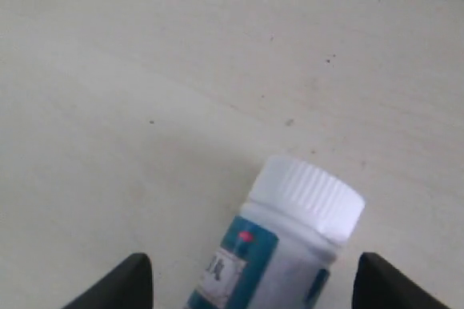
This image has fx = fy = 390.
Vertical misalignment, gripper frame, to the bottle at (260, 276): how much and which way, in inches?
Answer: 0.4 inches up.
